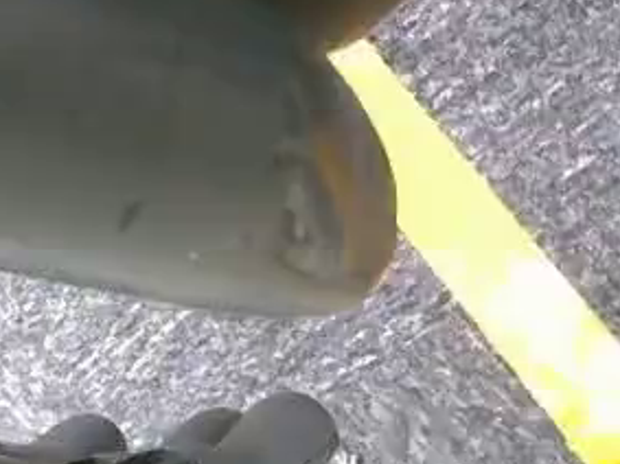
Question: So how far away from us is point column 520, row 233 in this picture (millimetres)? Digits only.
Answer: 598

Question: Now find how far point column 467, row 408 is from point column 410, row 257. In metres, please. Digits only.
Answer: 0.099

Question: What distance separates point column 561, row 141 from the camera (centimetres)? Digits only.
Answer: 58.2

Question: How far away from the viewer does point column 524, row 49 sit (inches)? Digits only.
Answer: 22.8

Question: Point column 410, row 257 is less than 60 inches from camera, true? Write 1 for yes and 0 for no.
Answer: 1

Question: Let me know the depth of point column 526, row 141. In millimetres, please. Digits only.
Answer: 588

